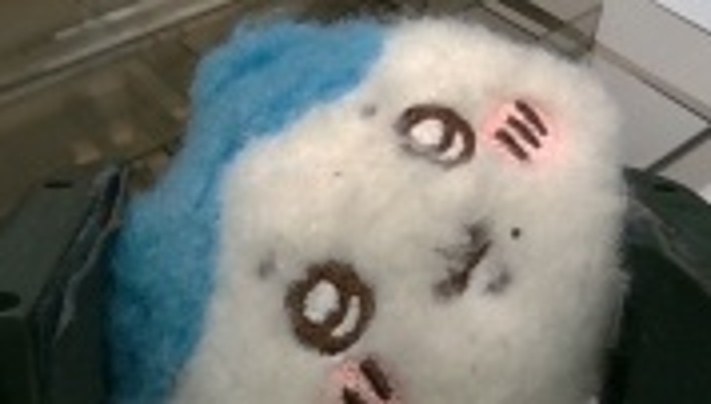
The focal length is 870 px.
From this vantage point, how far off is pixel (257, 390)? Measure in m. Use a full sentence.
From the viewpoint of this photo, pixel (257, 390) is 0.081 m away.
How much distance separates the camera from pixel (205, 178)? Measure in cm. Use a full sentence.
From the lens, pixel (205, 178) is about 8.6 cm away.
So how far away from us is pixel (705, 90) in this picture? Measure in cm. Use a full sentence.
Pixel (705, 90) has a depth from the camera of 27.2 cm.
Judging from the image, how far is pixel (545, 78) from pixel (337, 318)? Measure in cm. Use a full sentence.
The distance separating pixel (545, 78) and pixel (337, 318) is roughly 3.4 cm.
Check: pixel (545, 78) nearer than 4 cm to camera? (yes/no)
No
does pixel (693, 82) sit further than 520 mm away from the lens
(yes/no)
No
